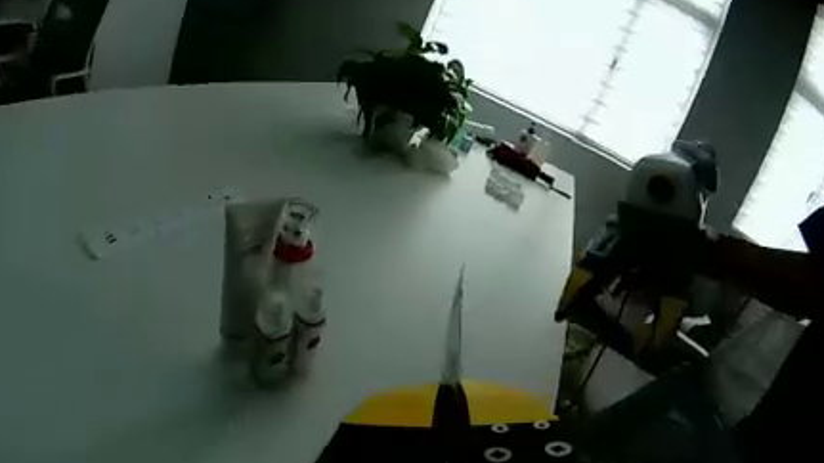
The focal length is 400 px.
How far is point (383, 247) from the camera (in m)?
0.684
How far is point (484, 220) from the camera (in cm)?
97.7
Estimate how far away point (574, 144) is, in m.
2.391
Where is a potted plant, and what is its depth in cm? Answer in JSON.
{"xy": [408, 90], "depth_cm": 107.2}
